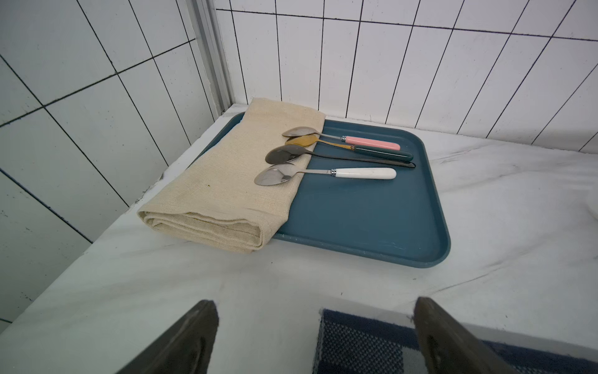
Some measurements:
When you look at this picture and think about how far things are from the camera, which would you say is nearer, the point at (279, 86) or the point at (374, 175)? the point at (374, 175)
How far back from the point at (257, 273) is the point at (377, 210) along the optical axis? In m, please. 0.052m
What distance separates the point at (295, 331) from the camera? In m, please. 0.164m
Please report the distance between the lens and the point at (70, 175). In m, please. 0.239m
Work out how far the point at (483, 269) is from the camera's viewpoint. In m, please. 0.204m
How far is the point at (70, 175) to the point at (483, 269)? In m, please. 0.452m
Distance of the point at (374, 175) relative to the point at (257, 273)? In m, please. 0.180m
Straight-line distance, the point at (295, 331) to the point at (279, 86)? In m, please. 0.397m
